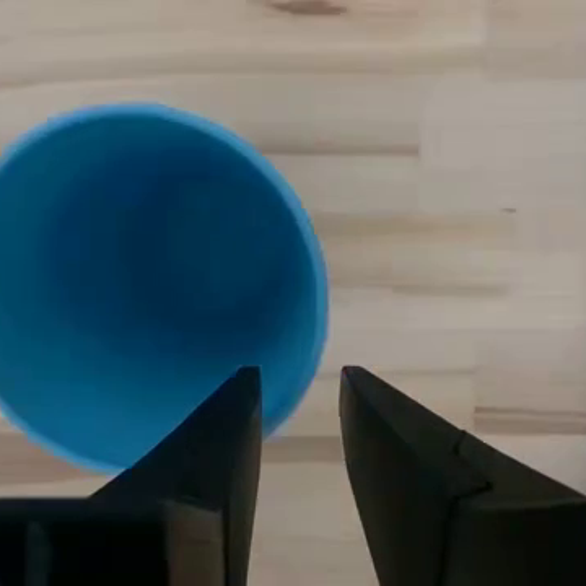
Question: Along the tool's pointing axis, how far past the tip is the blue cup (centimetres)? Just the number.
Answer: 10

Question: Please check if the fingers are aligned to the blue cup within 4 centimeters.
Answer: No

